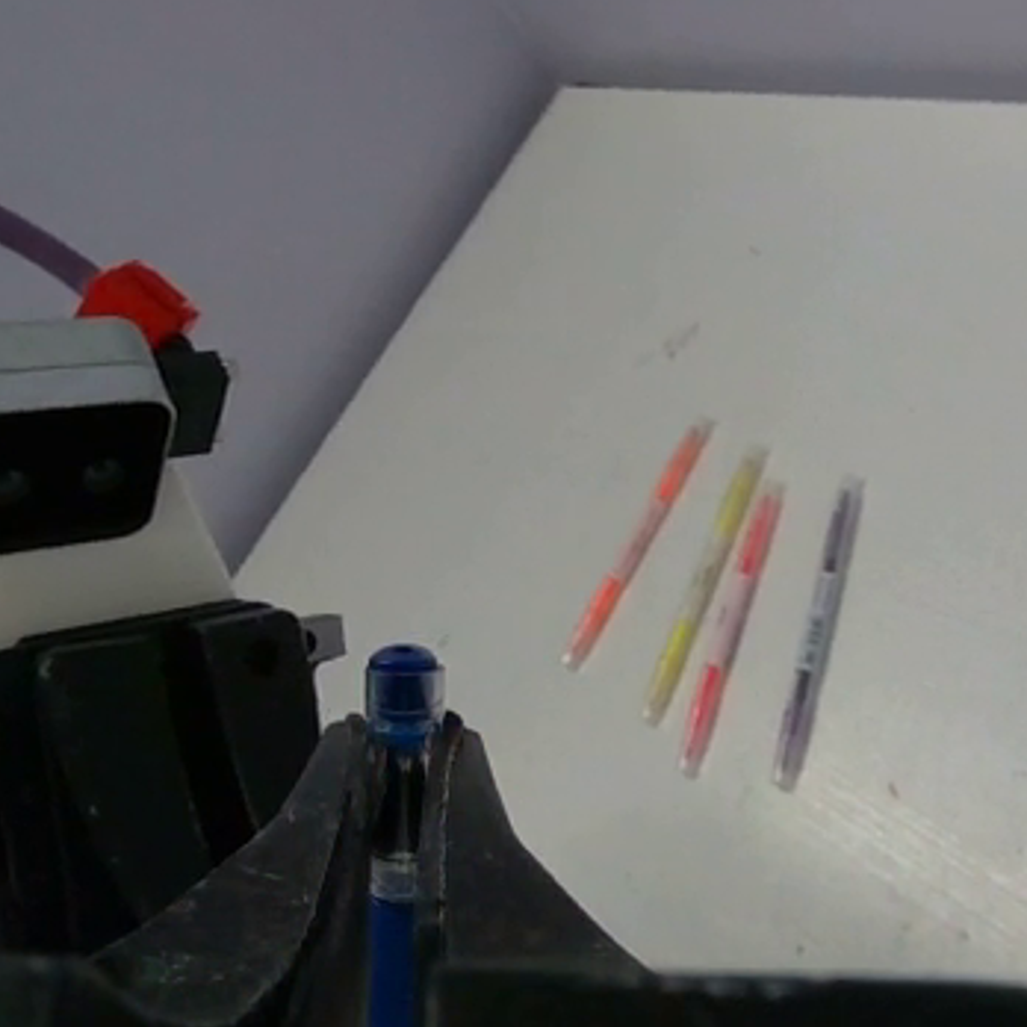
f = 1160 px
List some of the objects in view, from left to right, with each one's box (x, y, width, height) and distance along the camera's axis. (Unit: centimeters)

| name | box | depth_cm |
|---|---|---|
| pink pen | [564, 419, 147, 251] | 61.2 |
| yellow pen | [643, 446, 124, 277] | 56.7 |
| pink pen | [682, 481, 100, 295] | 55.7 |
| purple pen | [773, 478, 89, 313] | 52.8 |

